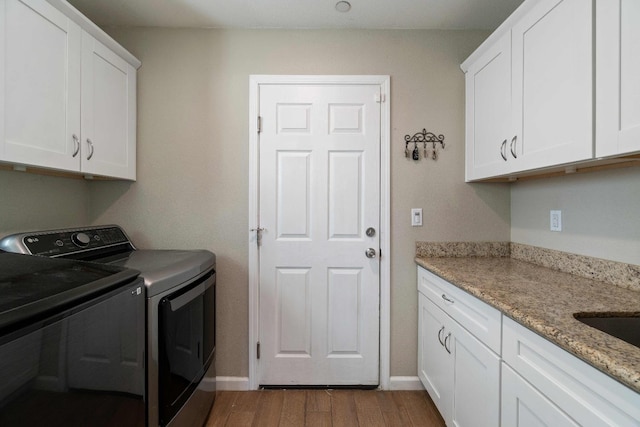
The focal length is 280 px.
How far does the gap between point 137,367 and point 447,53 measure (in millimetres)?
2493

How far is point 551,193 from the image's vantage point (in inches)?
63.5

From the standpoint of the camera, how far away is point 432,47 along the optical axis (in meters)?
1.94

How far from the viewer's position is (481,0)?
5.43ft

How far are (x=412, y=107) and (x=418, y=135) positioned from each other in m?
0.20

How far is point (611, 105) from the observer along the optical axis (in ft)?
3.19

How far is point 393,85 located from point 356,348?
185cm

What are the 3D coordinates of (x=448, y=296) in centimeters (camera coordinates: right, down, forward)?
(69, 44, 148)

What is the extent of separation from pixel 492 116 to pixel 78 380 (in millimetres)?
2140

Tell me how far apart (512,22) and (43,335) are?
2.20 m

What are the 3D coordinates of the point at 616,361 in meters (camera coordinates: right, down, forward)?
(0.68, 0.34, 0.63)

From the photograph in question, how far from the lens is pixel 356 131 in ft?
6.29

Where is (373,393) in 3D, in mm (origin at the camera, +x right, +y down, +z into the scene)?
(363, 1220, 1874)

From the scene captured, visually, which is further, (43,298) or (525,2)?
(525,2)

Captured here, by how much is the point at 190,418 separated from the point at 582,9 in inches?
98.5

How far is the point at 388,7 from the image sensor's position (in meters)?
1.72

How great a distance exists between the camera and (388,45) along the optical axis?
1931mm

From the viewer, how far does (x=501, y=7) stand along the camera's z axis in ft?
5.65

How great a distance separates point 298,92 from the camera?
75.1 inches

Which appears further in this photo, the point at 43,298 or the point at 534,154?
the point at 534,154

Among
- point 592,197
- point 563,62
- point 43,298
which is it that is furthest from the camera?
point 592,197

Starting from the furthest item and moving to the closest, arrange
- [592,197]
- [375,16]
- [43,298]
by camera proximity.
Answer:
[375,16], [592,197], [43,298]
